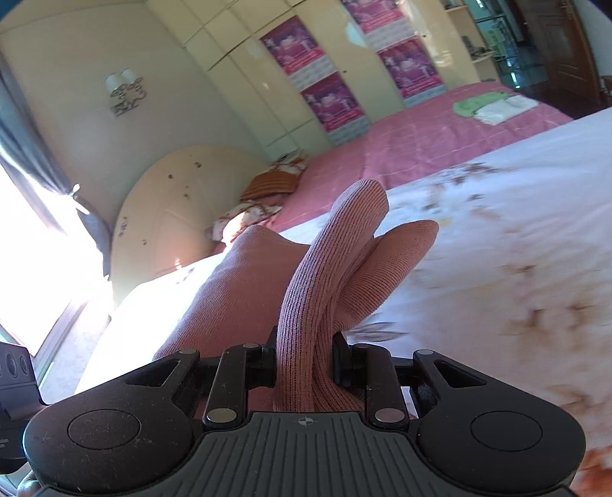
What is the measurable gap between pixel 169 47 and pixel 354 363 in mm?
2839

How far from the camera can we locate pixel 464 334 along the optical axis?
0.719ft

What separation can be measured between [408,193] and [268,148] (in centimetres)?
241.7

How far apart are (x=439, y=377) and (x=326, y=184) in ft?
5.105

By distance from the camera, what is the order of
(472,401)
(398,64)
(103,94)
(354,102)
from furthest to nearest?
(354,102), (398,64), (103,94), (472,401)

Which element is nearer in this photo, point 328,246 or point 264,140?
point 328,246

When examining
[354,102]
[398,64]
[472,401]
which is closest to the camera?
[472,401]

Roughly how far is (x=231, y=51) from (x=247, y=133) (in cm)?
82.5

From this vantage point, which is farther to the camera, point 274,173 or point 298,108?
point 298,108

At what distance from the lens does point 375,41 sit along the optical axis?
1704 mm

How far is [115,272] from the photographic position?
1.107 metres

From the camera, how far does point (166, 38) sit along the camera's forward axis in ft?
5.693

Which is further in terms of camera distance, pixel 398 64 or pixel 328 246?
pixel 398 64

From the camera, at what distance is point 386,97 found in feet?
6.630

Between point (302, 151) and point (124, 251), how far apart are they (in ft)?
5.900

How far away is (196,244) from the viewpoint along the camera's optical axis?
1584 mm

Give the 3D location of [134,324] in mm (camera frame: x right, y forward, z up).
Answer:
(-505, 722, -177)

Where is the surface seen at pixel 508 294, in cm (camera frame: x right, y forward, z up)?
(18.7, 21.4, -2.8)

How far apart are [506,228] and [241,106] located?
102.91 inches

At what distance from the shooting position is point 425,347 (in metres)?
0.235

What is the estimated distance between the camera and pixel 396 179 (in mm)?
996

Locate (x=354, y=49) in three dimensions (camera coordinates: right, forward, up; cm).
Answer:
(38.4, 179.2, 172.4)

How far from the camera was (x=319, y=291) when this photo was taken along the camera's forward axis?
0.105 metres
